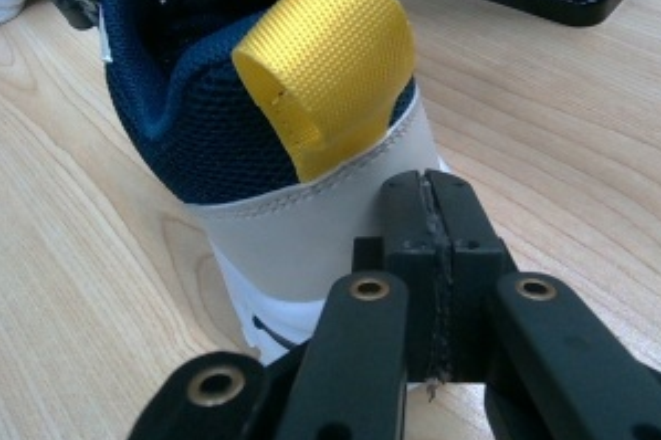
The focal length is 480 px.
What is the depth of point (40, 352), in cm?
16.6
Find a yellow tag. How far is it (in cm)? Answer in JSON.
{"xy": [326, 54], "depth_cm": 7.9}
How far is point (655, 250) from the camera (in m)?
0.152
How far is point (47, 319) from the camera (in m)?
0.173
